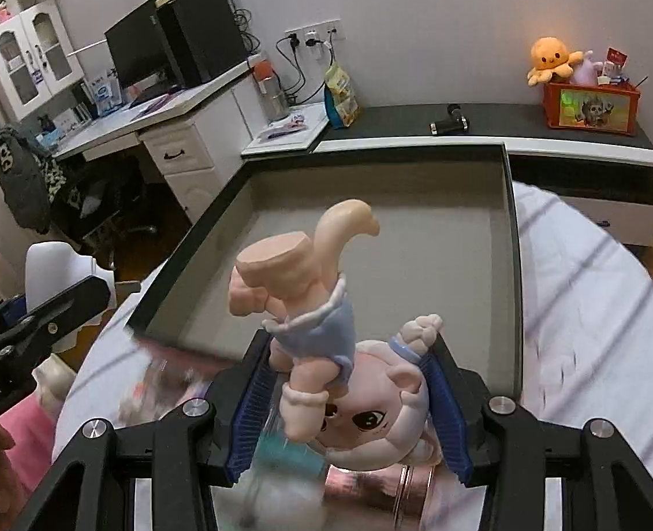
Measured in 3D, the distance from the copper-coloured tin at (382, 490) to the upside-down pig-eared doll figurine at (353, 385) is 3.7 inches.
Checking the upside-down pig-eared doll figurine at (353, 385) against the striped quilt at (601, 293), the one with less depth is the upside-down pig-eared doll figurine.
The copper-coloured tin at (382, 490) has a depth from the camera of 5.6 inches.
As far as I can tell, the point at (484, 23) is 35.9 inches from the camera.
Comparing the point at (49, 207) and the point at (175, 245), the smaller distance from the camera belongs to the point at (49, 207).
The segment joining the point at (167, 141) and the striped quilt at (601, 293) has a length of 50.6 inches.
The distance separating the point at (49, 207) and the point at (282, 490) is roughly 71.9 inches.
Of the point at (282, 490) and the point at (121, 22), the camera is farther from the point at (121, 22).
